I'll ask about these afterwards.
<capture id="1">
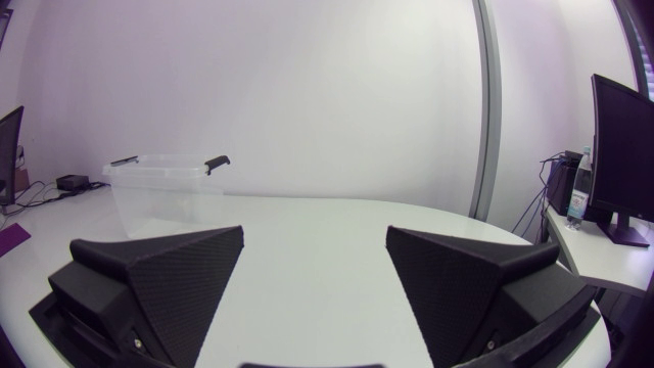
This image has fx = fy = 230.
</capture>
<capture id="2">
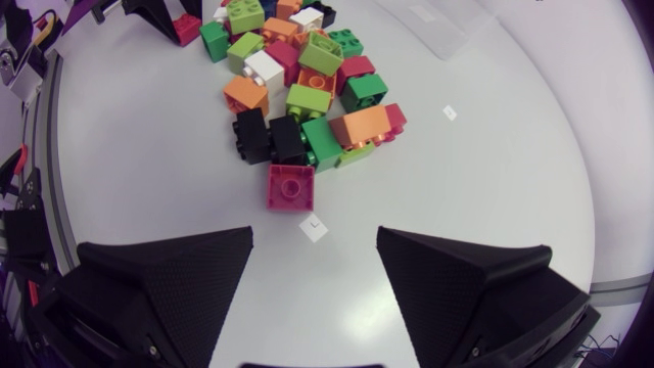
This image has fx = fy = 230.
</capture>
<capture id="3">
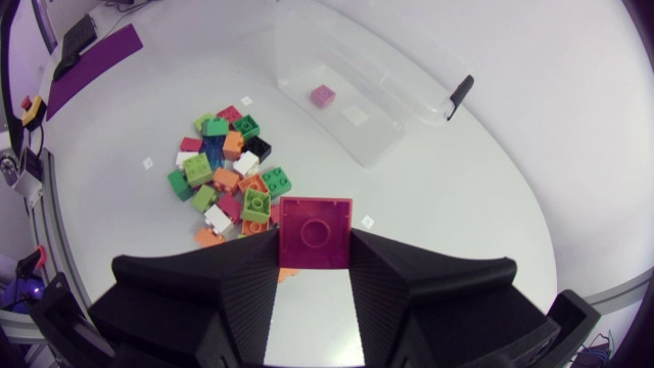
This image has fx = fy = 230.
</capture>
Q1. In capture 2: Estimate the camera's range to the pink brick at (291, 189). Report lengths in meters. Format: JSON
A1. {"value_m": 0.168}

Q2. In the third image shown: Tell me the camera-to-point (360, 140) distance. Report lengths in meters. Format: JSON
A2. {"value_m": 0.326}

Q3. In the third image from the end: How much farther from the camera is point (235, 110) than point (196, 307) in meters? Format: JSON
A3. {"value_m": 0.700}

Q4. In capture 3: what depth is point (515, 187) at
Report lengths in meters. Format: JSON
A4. {"value_m": 0.437}

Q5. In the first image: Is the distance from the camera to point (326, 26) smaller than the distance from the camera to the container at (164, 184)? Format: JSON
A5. {"value": false}

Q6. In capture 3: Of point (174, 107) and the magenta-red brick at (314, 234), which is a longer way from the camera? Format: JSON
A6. {"value": "point (174, 107)"}

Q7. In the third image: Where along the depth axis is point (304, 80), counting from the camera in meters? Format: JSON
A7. {"value_m": 0.330}

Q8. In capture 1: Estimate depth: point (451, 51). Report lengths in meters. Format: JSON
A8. {"value_m": 0.716}

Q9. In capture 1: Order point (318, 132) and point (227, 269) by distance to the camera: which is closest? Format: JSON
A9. {"value": "point (227, 269)"}

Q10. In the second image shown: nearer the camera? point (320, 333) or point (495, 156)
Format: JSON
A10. {"value": "point (320, 333)"}

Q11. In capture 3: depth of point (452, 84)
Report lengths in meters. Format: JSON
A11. {"value_m": 0.304}

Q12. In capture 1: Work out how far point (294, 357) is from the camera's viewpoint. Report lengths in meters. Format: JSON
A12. {"value_m": 0.205}

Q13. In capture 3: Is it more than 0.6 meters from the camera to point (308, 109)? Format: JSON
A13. {"value": false}

